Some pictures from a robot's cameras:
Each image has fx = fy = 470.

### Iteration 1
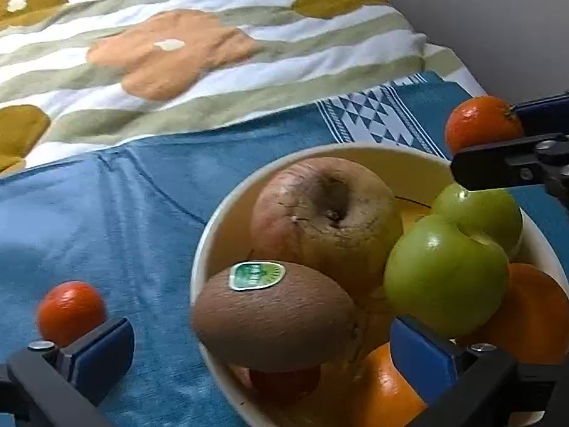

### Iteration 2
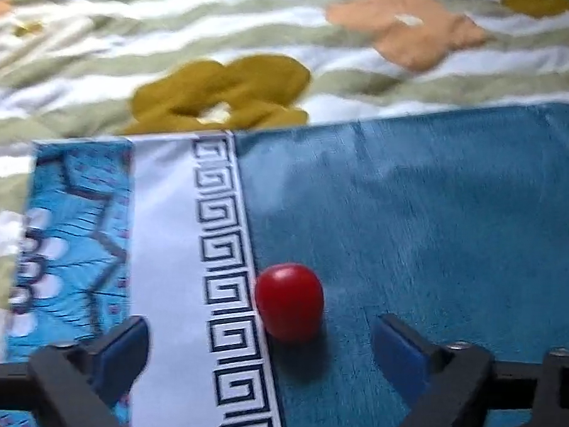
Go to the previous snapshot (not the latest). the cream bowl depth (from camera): 23.3 cm.
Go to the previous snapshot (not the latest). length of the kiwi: 6.3 cm.
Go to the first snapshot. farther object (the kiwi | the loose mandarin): The loose mandarin.
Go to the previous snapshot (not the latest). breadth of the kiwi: 4.2 cm.
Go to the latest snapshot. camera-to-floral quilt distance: 73.1 cm.
